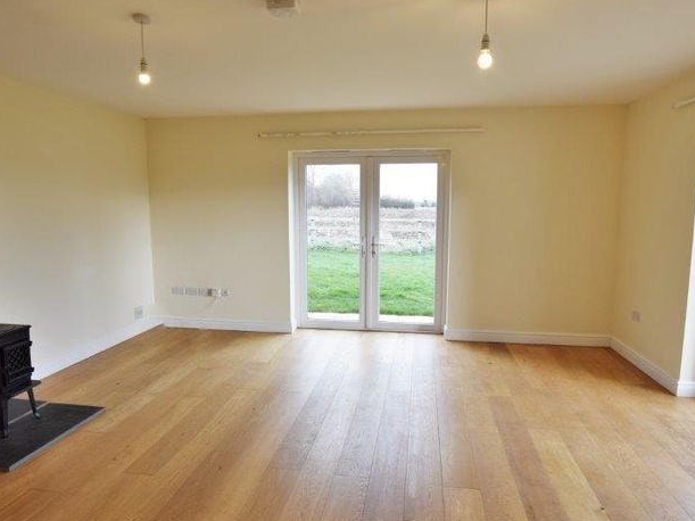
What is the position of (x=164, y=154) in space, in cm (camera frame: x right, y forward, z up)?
(-206, 505, 120)

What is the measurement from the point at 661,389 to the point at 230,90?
421cm

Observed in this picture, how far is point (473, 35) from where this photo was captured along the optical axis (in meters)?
2.60

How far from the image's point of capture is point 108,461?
2490mm

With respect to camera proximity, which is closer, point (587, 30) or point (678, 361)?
point (587, 30)

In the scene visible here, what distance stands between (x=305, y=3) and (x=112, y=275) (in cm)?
349

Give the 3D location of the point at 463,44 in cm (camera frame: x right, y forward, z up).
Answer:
(70, 275, 131)

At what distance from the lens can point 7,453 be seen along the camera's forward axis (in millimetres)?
2512

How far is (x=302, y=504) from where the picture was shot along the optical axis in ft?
7.03

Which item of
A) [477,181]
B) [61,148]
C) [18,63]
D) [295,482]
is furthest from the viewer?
[477,181]

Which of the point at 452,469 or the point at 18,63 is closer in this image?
the point at 452,469

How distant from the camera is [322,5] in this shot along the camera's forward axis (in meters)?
2.19

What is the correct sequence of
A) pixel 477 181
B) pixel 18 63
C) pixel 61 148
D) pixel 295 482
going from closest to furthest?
1. pixel 295 482
2. pixel 18 63
3. pixel 61 148
4. pixel 477 181

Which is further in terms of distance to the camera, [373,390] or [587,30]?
[373,390]

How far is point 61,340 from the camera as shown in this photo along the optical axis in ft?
12.8

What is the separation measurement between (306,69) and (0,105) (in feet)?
7.54

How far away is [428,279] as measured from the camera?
4978 mm

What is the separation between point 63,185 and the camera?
3898mm

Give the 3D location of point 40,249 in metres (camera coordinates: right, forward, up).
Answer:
(-2.52, 3.66, 0.09)

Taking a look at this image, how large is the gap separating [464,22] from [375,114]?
2.28m

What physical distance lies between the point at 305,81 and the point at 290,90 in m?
0.32

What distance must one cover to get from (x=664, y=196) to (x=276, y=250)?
142 inches

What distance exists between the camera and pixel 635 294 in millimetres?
4115
